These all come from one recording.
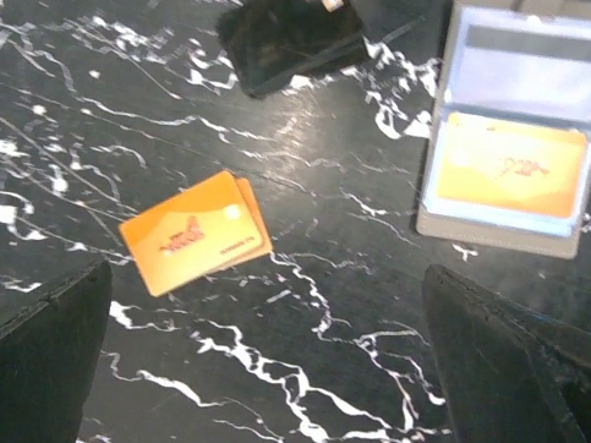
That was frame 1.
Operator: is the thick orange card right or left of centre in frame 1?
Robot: Right.
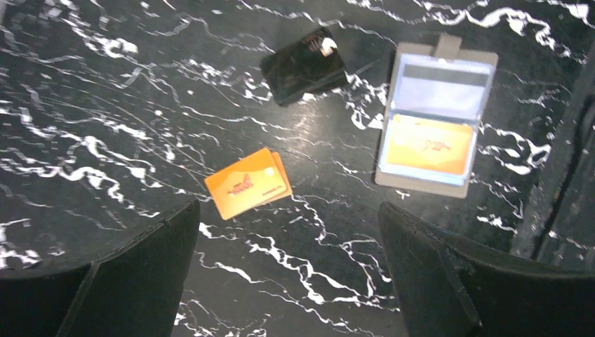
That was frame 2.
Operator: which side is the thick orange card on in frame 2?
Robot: Right.
